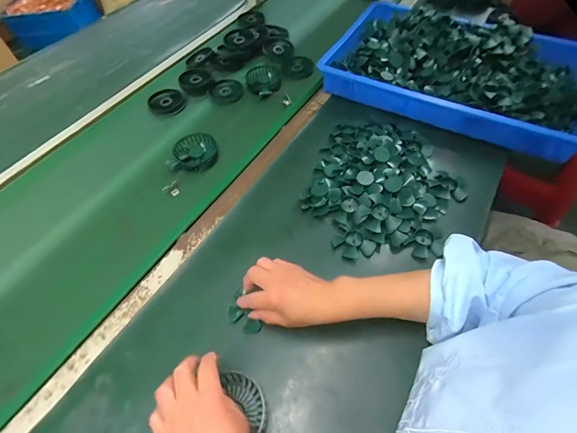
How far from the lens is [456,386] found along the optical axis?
1.021 feet

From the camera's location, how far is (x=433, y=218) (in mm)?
572

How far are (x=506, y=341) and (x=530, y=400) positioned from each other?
0.06m

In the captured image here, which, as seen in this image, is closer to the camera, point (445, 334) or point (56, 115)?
point (445, 334)

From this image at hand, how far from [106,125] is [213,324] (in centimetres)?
55.5

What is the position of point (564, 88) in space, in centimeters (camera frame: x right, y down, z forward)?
(56.7, -26.3, 66.1)

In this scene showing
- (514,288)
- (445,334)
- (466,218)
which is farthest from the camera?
(466,218)

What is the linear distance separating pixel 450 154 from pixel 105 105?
0.79 metres

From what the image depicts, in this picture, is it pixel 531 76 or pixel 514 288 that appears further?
pixel 531 76

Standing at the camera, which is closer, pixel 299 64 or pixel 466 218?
pixel 466 218

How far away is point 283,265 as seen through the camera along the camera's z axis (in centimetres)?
47.4

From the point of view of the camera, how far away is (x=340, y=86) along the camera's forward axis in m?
0.73

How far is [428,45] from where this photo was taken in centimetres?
73.6

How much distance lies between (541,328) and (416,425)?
0.15 metres

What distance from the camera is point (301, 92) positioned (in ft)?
2.53

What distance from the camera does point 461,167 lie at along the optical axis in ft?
2.29

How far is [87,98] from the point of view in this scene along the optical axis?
811 mm

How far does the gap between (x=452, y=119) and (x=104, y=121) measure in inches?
30.04

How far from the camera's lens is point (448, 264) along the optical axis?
0.43m

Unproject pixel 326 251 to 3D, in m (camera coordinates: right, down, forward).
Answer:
(0.063, 0.058, 0.558)

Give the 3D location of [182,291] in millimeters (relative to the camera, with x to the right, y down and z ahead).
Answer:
(-164, 115, 522)

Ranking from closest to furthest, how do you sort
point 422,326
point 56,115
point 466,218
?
point 422,326 → point 466,218 → point 56,115

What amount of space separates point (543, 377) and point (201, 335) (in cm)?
40.5
